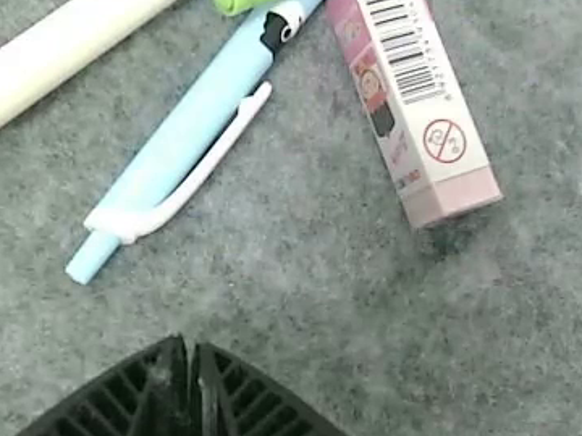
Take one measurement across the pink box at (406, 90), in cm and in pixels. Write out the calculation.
Actual size ≈ 2.0 cm
Edge pixels: (365, 107), (452, 73)
Apparent size = √((452 - 365)² + (107 - 73)²) = 93 px
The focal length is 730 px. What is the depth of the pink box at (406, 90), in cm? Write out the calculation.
Distance from the camera = focal length · actual size / apparent size = 730 · 2.0 / 93 = 15.7 cm
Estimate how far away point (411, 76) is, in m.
0.160
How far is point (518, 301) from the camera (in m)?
0.170
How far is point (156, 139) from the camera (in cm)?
15.4
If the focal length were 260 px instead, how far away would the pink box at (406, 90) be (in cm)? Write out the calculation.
Distance from the camera = focal length · actual size / apparent size = 260 · 2.0 / 93 = 5.6 cm
